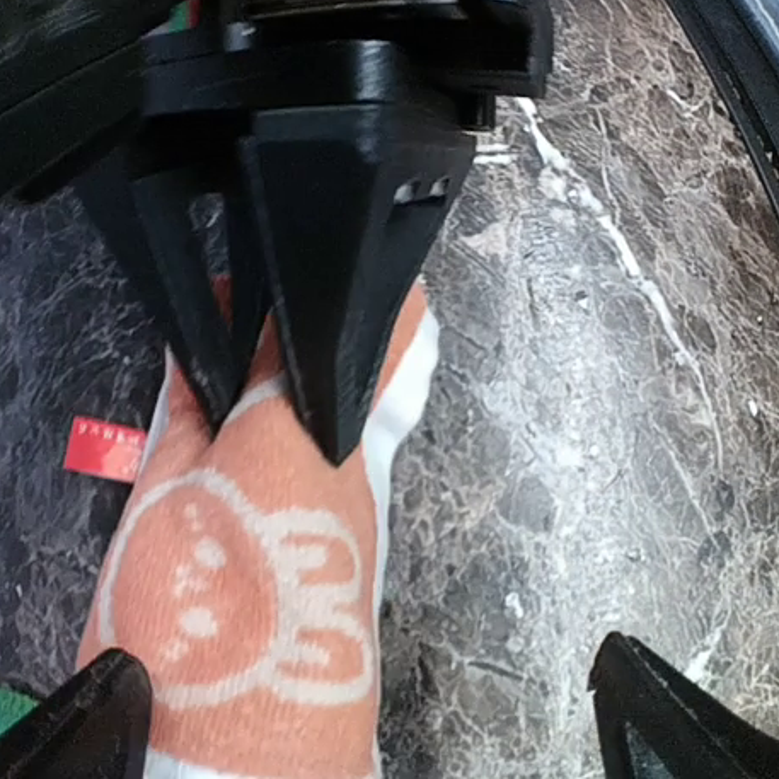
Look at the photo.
Does the orange bunny towel at (242, 573) lie closer to the camera than the red tag, or farther from it?
closer
If you use the red tag as a reference, is the orange bunny towel at (242, 573) on the left or the right in the photo?
right
Looking from the red tag in the image, is the orange bunny towel at (242, 573) up or down?
down
